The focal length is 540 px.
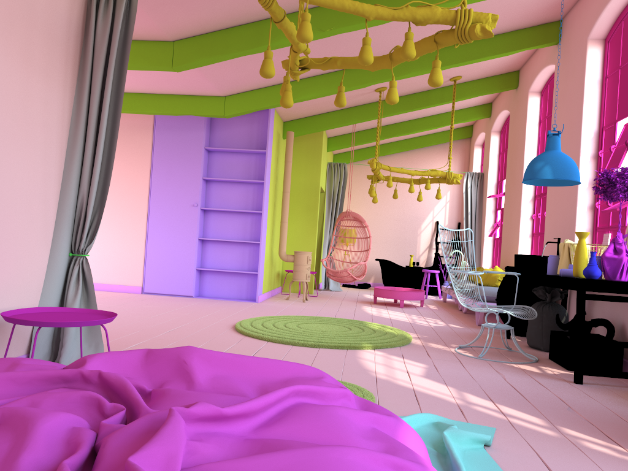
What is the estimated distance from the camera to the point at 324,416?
1.73m

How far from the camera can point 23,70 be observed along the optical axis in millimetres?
3289

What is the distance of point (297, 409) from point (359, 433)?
22cm

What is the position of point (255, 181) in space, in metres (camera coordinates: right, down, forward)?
(-0.90, -0.93, 8.40)

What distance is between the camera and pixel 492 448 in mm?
2671

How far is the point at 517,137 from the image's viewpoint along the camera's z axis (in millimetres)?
9040

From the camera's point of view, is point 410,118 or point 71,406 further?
point 410,118

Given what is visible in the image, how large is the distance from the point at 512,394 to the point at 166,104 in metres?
6.02

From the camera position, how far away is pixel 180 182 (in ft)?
27.7

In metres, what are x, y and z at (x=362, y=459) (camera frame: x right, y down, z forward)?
(0.13, 0.59, 1.48)

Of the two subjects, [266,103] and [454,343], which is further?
[266,103]

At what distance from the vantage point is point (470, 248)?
37.5 feet

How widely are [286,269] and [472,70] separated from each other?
483 centimetres

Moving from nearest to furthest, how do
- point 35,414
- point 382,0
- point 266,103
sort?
point 35,414 < point 382,0 < point 266,103

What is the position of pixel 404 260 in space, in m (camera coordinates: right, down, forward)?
(2.25, 0.48, 13.51)

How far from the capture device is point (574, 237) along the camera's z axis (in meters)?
6.25

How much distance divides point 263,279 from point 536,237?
4.29 meters

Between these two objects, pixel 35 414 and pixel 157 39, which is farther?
pixel 157 39

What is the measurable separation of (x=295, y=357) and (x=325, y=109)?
5785 mm

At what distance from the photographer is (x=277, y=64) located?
6781mm

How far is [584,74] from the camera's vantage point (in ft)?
20.6

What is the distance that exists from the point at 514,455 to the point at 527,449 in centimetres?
13

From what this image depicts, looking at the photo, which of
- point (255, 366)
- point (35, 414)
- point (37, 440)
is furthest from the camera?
point (255, 366)
